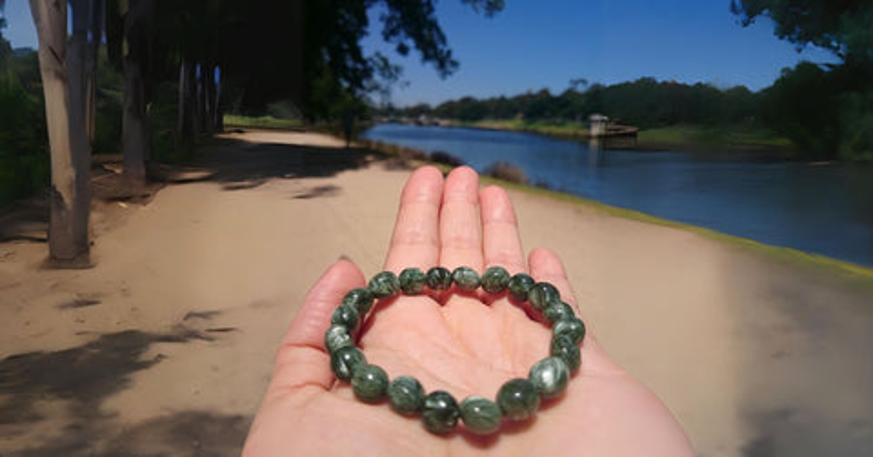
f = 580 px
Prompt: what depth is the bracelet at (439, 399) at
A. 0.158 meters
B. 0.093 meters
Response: A.

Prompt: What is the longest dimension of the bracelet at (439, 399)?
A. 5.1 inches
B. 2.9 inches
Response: B.

